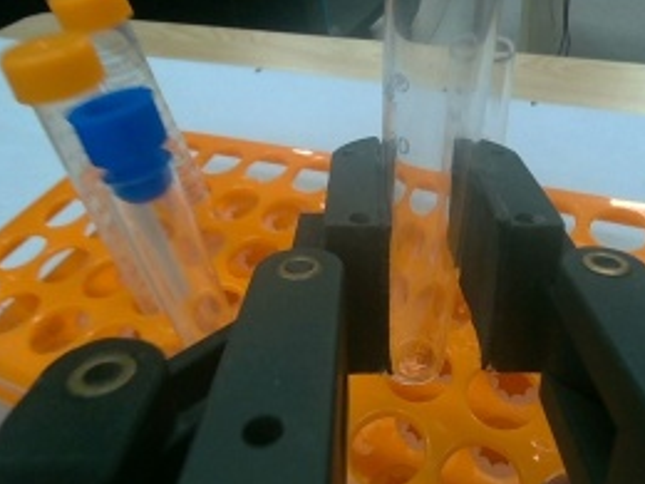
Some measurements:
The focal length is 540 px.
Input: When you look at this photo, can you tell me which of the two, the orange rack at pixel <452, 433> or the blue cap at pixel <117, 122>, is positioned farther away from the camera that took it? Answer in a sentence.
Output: The orange rack is deeper.
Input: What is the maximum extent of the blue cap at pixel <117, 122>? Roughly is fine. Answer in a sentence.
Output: That's around 2 cm.
